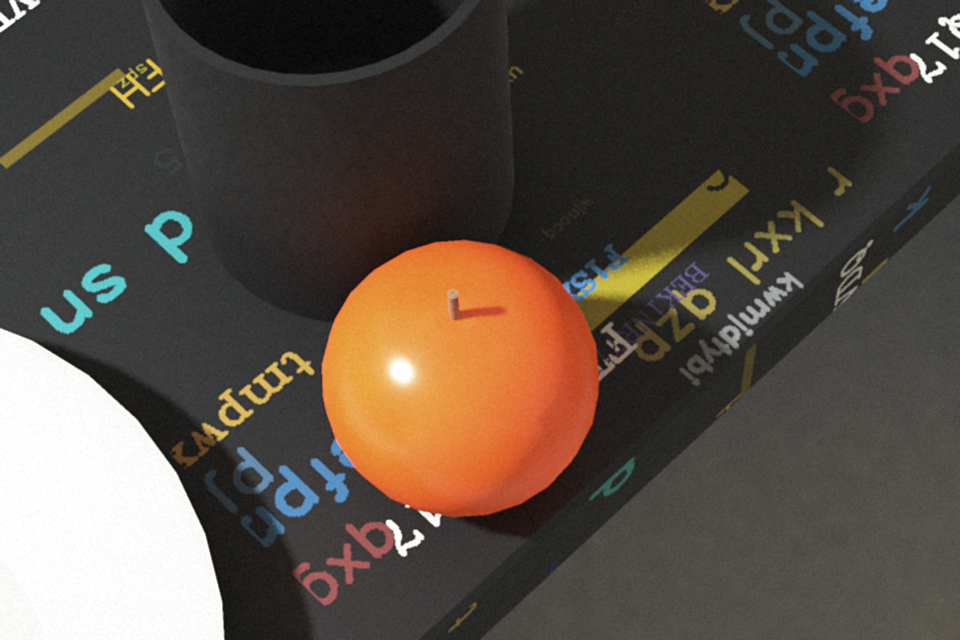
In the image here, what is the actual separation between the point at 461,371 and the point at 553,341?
0.078 ft

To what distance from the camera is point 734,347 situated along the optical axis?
583 millimetres

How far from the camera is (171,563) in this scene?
0.538 meters

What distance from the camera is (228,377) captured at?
0.584 metres

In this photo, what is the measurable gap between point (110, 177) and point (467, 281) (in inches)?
5.32

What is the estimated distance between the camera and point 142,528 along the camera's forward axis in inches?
21.44

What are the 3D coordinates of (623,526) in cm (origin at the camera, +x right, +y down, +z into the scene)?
(8.5, 12.2, 134.7)

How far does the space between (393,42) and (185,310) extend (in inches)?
3.68

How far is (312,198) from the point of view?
538mm

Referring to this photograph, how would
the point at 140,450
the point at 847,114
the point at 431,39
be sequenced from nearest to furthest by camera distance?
1. the point at 431,39
2. the point at 140,450
3. the point at 847,114

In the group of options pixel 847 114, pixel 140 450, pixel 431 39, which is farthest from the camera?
pixel 847 114

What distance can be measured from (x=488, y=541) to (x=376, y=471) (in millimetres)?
43

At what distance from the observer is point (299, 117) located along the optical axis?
0.508m

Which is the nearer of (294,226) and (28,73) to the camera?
(294,226)

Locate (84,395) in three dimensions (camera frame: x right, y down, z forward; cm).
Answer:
(-9.7, 1.8, 55.8)

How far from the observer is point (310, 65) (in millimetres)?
626

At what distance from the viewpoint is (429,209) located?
554 mm

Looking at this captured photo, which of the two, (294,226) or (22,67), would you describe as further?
(22,67)

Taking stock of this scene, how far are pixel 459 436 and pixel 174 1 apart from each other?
0.427 feet

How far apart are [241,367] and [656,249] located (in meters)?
0.113

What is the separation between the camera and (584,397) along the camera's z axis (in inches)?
20.93

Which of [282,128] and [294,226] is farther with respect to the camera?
[294,226]

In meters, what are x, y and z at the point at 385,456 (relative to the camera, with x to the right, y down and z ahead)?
(-0.022, 0.031, 0.525)
